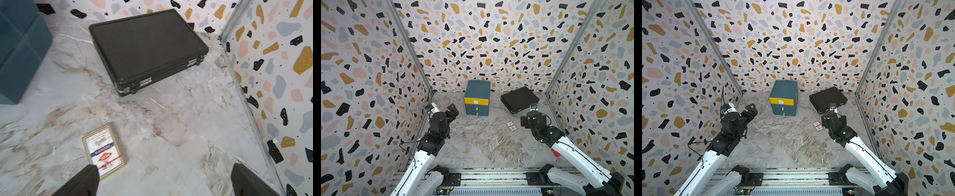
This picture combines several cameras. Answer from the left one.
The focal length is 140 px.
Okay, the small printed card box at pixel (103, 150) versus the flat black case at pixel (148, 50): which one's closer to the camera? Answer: The small printed card box
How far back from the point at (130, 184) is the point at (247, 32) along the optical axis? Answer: 184 mm
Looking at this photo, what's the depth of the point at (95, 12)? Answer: 494 mm
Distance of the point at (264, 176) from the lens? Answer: 337 mm
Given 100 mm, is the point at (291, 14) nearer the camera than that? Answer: No
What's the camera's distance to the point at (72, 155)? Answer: 303 mm
